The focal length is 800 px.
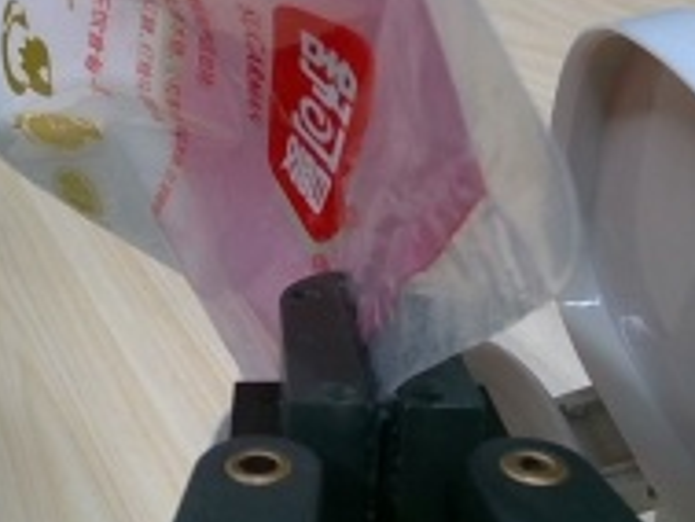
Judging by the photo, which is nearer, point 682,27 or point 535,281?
point 535,281

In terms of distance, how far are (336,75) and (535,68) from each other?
326 millimetres

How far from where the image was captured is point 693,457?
13.3cm

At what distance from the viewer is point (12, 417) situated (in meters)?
0.31

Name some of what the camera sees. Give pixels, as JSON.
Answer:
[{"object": "bag", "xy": [185, 71]}]

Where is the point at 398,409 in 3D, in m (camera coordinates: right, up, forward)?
(0.005, -0.015, 0.082)

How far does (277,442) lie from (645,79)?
0.287 ft

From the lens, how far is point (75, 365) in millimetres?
326

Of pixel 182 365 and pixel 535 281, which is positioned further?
pixel 182 365

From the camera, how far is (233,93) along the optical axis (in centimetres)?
12.3

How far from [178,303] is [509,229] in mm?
269

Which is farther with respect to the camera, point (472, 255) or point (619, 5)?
point (619, 5)

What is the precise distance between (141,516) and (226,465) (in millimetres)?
224

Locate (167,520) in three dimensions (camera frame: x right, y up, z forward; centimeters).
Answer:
(-6.3, -9.1, 27.2)

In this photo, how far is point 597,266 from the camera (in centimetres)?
15.7

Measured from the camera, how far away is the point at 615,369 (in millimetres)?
151

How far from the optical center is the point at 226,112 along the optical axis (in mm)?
128

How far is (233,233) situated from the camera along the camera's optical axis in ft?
0.48
